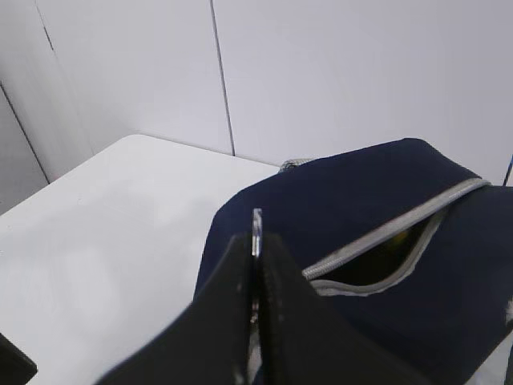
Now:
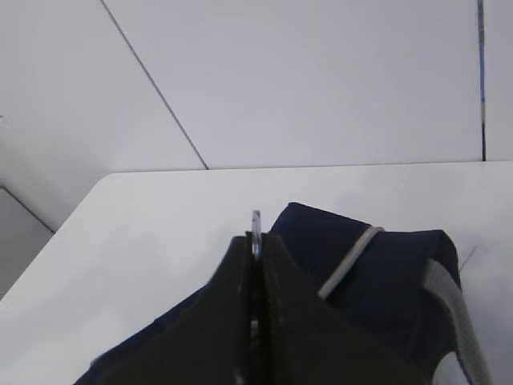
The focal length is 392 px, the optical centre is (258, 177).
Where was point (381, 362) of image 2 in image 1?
on the gripper
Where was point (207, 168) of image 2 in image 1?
[234, 154]
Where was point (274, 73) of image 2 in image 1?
[336, 84]
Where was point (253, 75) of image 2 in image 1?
[316, 81]
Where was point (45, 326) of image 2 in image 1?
[46, 249]
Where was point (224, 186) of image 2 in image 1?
[248, 174]
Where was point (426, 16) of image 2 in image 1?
[490, 74]
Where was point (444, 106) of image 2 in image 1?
[477, 158]
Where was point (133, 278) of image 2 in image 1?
[145, 229]
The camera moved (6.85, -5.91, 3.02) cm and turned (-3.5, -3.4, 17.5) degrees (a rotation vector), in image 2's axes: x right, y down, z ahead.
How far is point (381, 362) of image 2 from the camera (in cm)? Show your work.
Match in image 1: it moves with the camera, so can't triangulate
Depth by eye ≈ 6.1 cm
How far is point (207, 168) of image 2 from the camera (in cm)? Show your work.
Match in image 1: (234, 154)
Lens distortion: small
Corrected for the turn = (234, 154) rotated by (3.5, 3.4, -17.5) degrees = (247, 135)
Shift in x = 247 − 207 = 40 px
Pixels from centre = 247 − 258 = -11 px
Depth = (focal length × move right − pixels from centre × move ahead) ÷ shift = (392 × 6.85 − (-11) × 3.02) ÷ 40 = (2685.2 − (-33.22)) ÷ 40 = 2718.42 ÷ 40 = 68.0 cm
